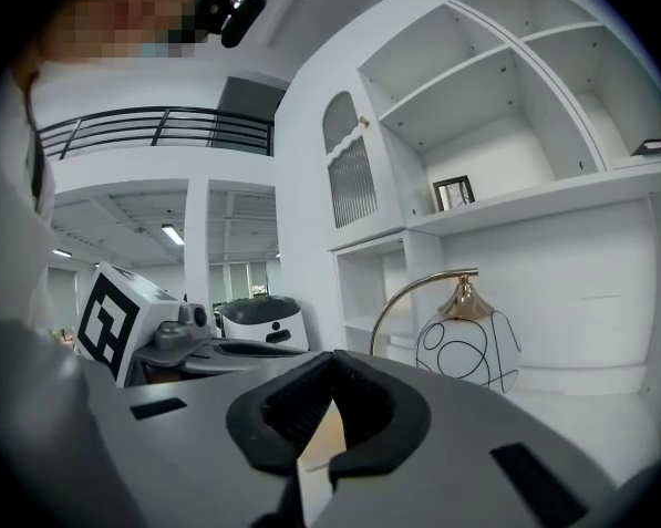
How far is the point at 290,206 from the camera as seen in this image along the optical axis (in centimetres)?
154.6

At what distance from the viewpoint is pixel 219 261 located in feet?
13.40

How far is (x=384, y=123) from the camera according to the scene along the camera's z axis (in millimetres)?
375

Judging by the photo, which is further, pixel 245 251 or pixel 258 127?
pixel 245 251

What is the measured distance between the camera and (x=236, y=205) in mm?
2421

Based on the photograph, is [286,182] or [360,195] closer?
[360,195]

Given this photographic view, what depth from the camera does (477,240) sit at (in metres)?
0.40

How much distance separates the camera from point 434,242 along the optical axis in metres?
0.44

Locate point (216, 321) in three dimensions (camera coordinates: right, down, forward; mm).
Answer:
(-904, 448, 1141)

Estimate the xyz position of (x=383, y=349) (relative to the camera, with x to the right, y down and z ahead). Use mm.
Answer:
(229, 370, 654)

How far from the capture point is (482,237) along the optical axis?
38.4cm

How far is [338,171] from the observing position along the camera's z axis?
514 millimetres

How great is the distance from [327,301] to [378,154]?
91.4 centimetres

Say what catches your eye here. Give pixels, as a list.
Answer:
- lamp [467, 348]

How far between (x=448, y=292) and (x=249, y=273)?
4913 mm

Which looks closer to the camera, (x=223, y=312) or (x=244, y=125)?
(x=223, y=312)

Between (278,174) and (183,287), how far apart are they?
4.80 m

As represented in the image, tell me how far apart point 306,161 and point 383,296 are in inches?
48.33
